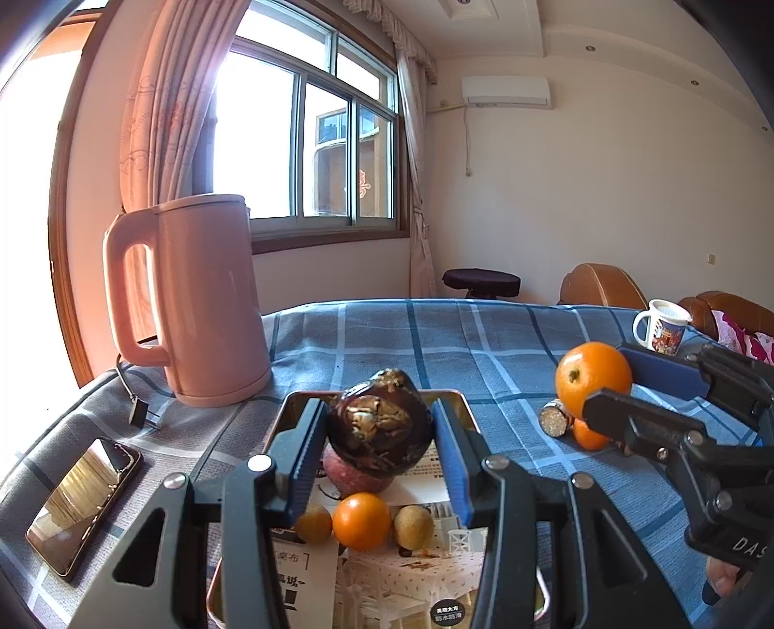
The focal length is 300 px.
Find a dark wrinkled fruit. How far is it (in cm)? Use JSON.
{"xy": [380, 424], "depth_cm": 10.4}
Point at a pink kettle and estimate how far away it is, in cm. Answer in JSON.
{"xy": [211, 350], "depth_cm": 28.3}
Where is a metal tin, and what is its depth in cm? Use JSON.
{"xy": [294, 405], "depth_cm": 24.3}
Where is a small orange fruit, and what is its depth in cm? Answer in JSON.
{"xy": [361, 518], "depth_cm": 14.2}
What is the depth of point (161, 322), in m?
0.254
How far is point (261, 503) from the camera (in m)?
0.063
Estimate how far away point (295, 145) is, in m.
1.255
